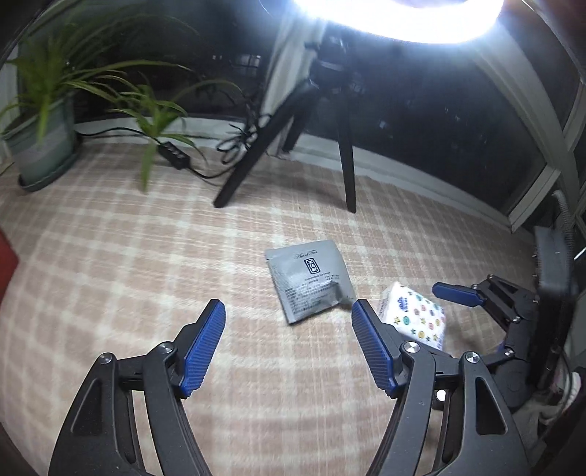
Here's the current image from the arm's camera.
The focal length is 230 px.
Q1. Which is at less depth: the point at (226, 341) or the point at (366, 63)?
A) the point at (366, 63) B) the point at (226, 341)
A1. B

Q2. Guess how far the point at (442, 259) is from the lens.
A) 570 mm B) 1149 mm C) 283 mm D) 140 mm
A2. C

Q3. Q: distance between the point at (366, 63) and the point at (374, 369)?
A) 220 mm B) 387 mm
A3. B

